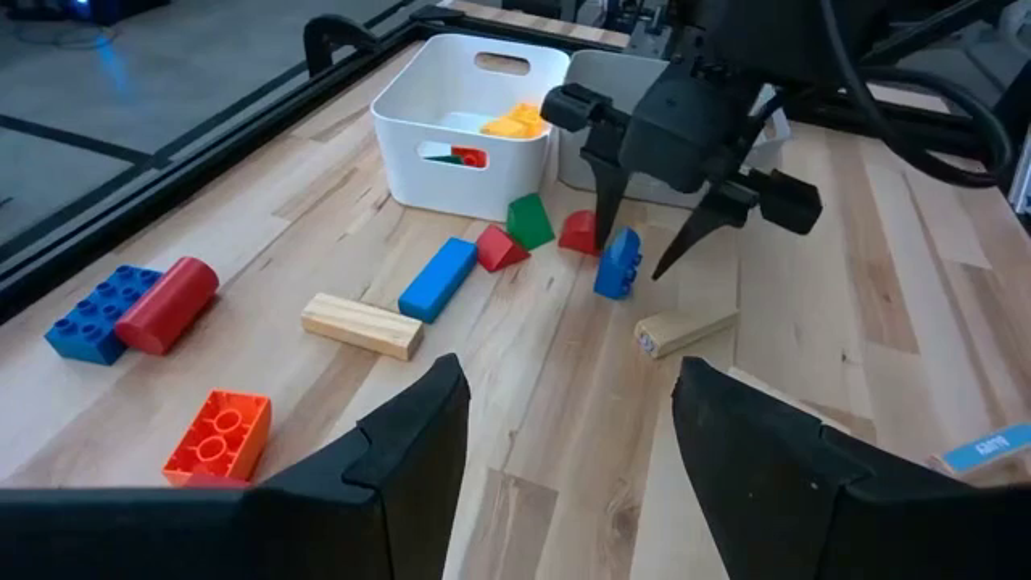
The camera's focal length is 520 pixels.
To head to the orange block near [219, 448], should the green block near [527, 226] move down or up in the image?
(1) up
(2) down
Answer: (2)
Please say whether the green block near [527, 226] is too wide for gripper fingers that open to 60 mm.
(1) No
(2) Yes
Answer: (1)
Is the orange block near [219, 448] positioned on the right or on the left of the green block near [527, 226], as seen in the image?
(1) left
(2) right
Answer: (1)
If the green block near [527, 226] is the reference, is the orange block near [219, 448] closer to the camera or farther away?
(1) closer
(2) farther
Answer: (1)
